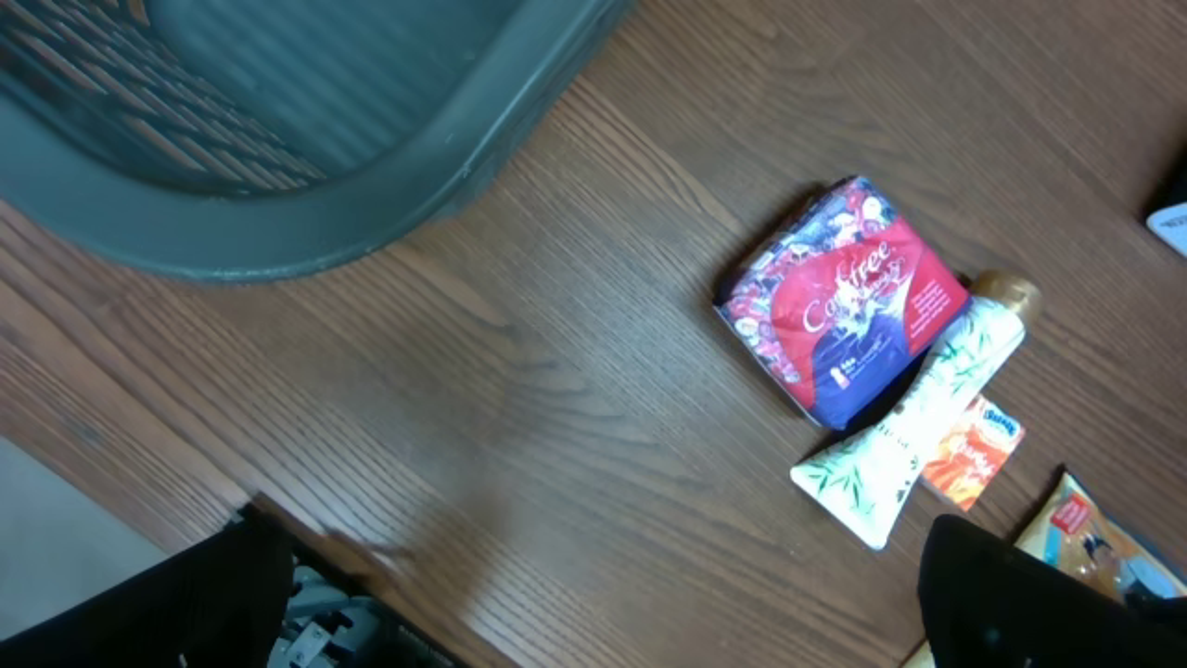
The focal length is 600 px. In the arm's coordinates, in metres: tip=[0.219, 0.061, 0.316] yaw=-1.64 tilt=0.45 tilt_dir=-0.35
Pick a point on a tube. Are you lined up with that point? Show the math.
Tube: at (859, 475)
Going straight down, the gripper lands at: (531, 372)
Offset right in the image ≈ 0.218 m
Offset up in the image ≈ -0.066 m
Image right, in the arm's axes = (cos(yaw), sin(yaw)) = (cos(-1.64), sin(-1.64)) = (-0.069, -0.998)
Image up, in the arm's axes = (-sin(yaw), cos(yaw)) = (0.998, -0.069)
Move = offset right × image right + offset up × image up = 0.218 × (-0.069, -0.998) + (-0.066) × (0.998, -0.069) = (-0.081, -0.213) m
New position = tip + move = (0.219, 0.061) + (-0.081, -0.213) = (0.138, -0.152) m
Length of the move = √((-0.081)² + (-0.213)²) = 0.228 m
Lined up (within 0.02 m)? 0.228 ≥ 0.02, so no
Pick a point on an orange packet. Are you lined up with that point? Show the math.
Orange packet: at (983, 438)
Going straight down, the gripper lands at: (531, 372)
Offset right in the image ≈ 0.320 m
Offset up in the image ≈ -0.044 m
Image right, in the arm's axes = (cos(yaw), sin(yaw)) = (cos(-1.64), sin(-1.64)) = (-0.069, -0.998)
Image up, in the arm's axes = (-sin(yaw), cos(yaw)) = (0.998, -0.069)
Move = offset right × image right + offset up × image up = 0.320 × (-0.069, -0.998) + (-0.044) × (0.998, -0.069) = (-0.066, -0.316) m
New position = tip + move = (0.219, 0.061) + (-0.066, -0.316) = (0.153, -0.255) m
Length of the move = √((-0.066)² + (-0.316)²) = 0.323 m
Lined up (within 0.02 m)? 0.323 ≥ 0.02, so no
